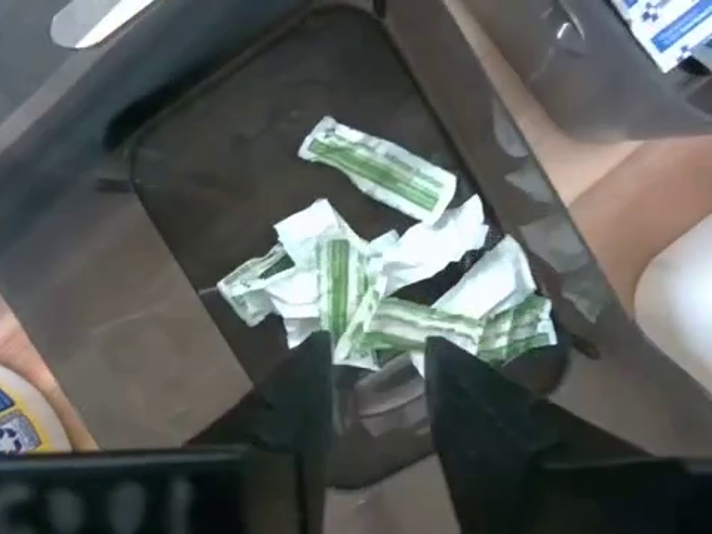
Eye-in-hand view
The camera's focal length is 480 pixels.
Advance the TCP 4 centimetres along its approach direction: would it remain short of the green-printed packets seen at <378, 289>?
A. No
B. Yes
B. Yes
